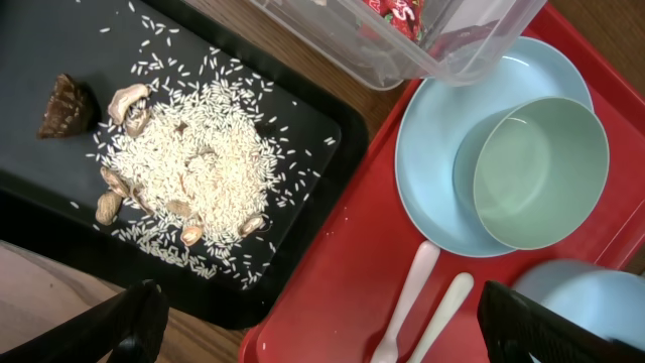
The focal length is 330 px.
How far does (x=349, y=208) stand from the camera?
28.0 cm

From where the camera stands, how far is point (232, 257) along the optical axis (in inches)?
10.71

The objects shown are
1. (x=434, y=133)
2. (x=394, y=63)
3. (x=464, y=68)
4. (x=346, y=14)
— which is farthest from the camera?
(x=434, y=133)

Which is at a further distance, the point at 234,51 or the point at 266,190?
the point at 266,190

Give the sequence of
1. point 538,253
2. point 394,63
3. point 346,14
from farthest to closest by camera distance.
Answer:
point 538,253, point 394,63, point 346,14

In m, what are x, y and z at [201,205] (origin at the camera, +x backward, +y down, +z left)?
(-0.252, 0.017, 0.094)

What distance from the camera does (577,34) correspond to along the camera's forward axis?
26.9 cm

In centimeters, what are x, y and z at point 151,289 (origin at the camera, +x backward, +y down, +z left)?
(-8.8, 2.9, 4.7)

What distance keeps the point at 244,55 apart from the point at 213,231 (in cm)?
13.7

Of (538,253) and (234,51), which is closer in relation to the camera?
(234,51)

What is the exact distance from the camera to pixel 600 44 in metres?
0.290

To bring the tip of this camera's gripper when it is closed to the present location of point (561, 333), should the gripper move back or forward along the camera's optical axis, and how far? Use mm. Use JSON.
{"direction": "back", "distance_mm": 32}

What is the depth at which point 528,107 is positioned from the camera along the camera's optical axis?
10.02 inches

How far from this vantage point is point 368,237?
11.38 inches

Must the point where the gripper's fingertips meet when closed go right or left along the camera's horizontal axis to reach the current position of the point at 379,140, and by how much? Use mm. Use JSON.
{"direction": "right", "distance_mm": 46}

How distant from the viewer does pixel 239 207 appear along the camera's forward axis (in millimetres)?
260

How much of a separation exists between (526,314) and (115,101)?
262 mm

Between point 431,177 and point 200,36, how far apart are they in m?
0.215

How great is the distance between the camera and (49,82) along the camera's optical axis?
0.733 ft

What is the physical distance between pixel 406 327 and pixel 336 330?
2.77 inches

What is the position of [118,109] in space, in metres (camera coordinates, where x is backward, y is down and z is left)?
(-0.231, -0.052, 0.145)

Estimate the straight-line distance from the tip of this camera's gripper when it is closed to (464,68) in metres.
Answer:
0.145

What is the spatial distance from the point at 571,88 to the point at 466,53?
15.4cm

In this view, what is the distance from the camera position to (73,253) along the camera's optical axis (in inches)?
8.94

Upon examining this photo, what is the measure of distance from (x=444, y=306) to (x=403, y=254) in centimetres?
7.0

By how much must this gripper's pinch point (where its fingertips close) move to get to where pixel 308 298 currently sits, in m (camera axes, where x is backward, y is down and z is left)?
(-0.197, 0.070, 0.011)
